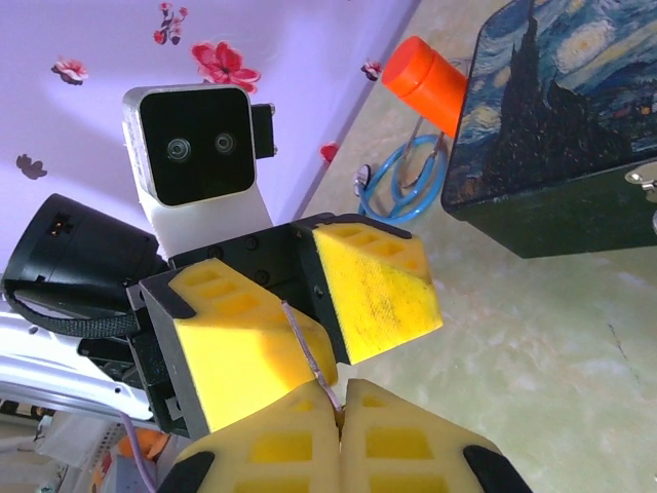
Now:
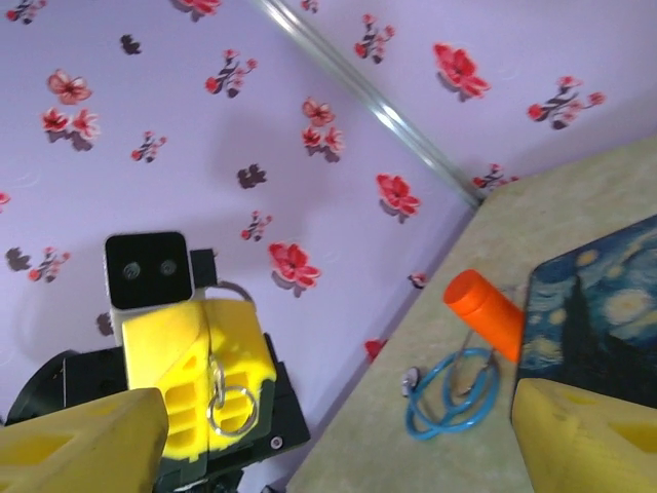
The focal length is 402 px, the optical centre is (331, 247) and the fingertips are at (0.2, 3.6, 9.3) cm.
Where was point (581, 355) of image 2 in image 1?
[521, 118]
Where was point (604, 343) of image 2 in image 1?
[548, 98]
